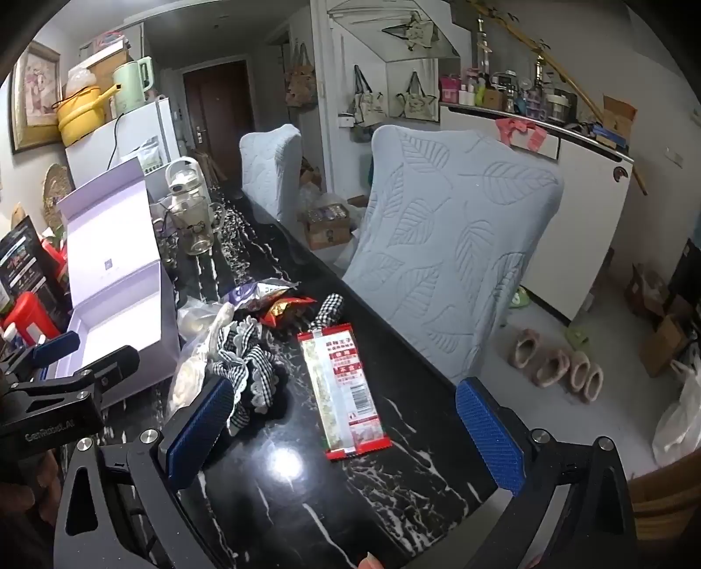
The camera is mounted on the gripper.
whats closer to the camera the spot at pixel (x=336, y=421) or the spot at pixel (x=330, y=113)
spot at pixel (x=336, y=421)
Any idea how far the spot at pixel (x=476, y=163) is from the spot at pixel (x=423, y=117), in centimeters? Number only.
217.1
the depth at the spot at pixel (x=476, y=163), in centimeters? Number only.
43.4
Distance from camera to the spot at pixel (x=471, y=292): does it exceed 30cm? Reply YES or NO.
YES
How far from the camera would you say the spot at pixel (x=406, y=254) is, in centimeters? Number only.
56.8
